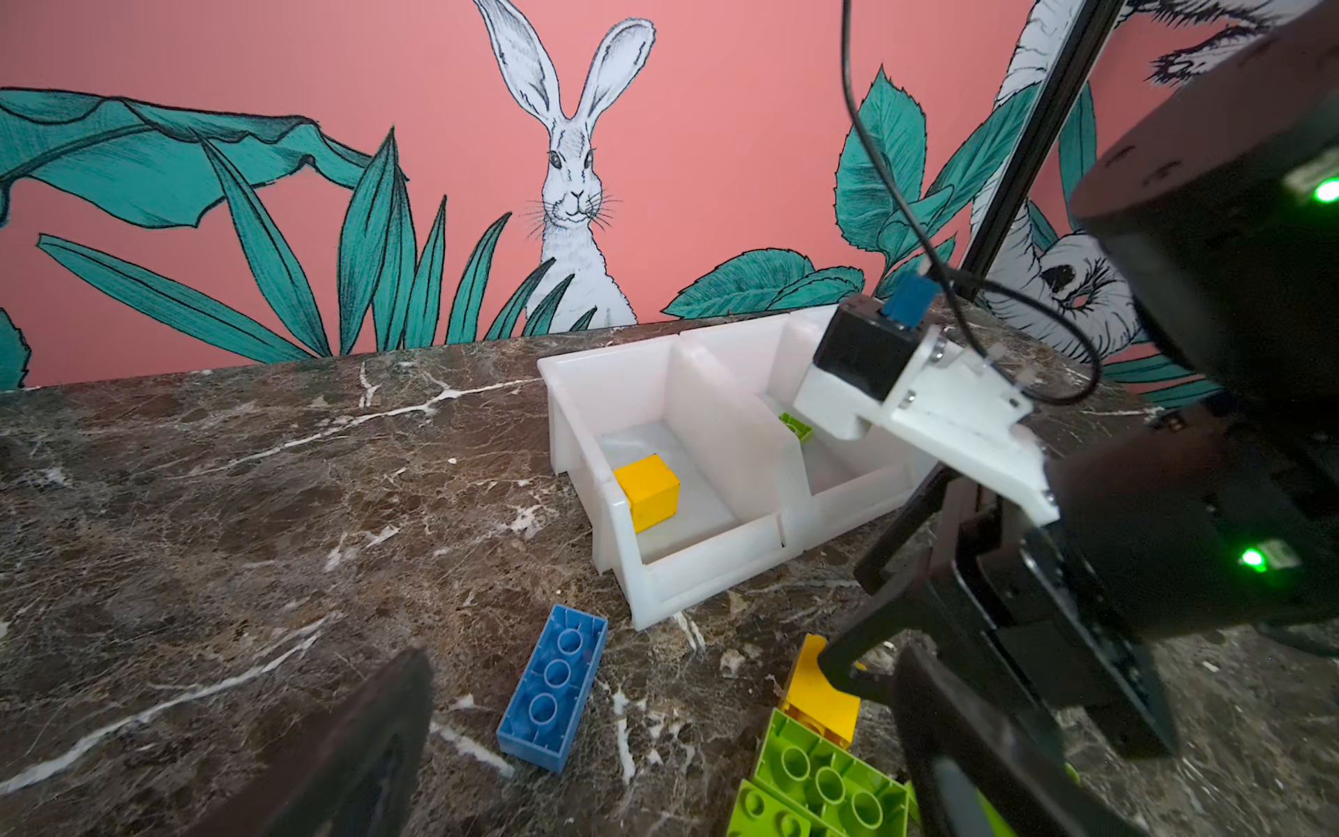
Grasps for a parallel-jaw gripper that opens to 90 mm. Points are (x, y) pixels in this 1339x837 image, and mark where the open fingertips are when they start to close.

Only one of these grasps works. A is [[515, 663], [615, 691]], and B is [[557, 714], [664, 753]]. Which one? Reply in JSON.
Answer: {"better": "A", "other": "finger_hits_object"}

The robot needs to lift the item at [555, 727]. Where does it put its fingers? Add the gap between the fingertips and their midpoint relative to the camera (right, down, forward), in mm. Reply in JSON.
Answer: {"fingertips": [[511, 674], [608, 709]], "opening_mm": 54, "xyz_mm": [-50, 140, 244]}

